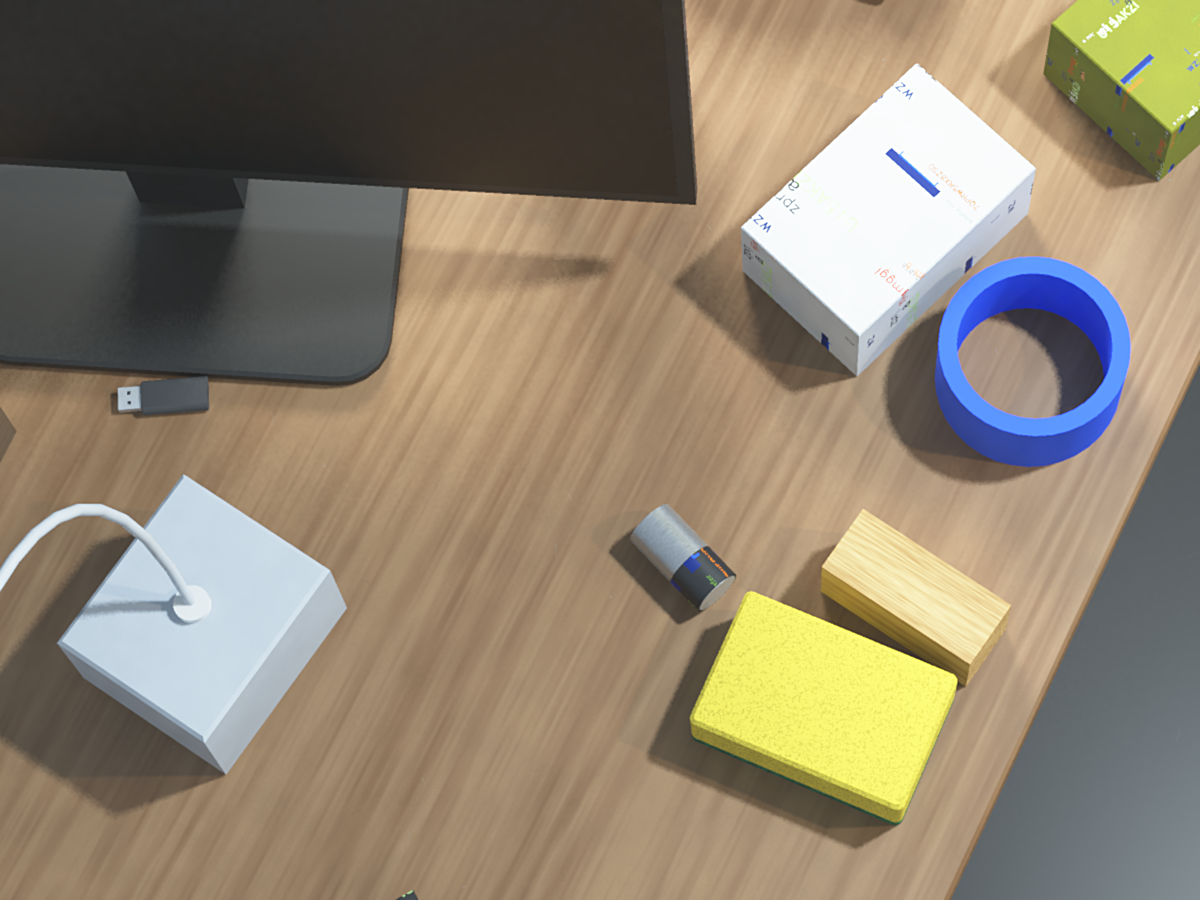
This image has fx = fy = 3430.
Could you work out the distance between the block at (914, 597) and the battery at (683, 557)? A rough figure will do. Tell me briefly.
=> The 3D distance between the block at (914, 597) and the battery at (683, 557) comes to 0.1m.
Please determine how far apart the point at (331, 150) and the box at (886, 219) are. A rough figure will do. Tell me briefly.
=> The vector from the point at (331, 150) to the box at (886, 219) has a length of 0.3m.
Can you tell how far the block at (914, 597) is from the camera? A rough figure will do. Tell me briefly.
=> The depth of the block at (914, 597) is 1.6m.
How far does the camera sit from the point at (331, 150)? A rough figure will do. Tell me briefly.
=> The point at (331, 150) has a depth from the camera of 1.7m.
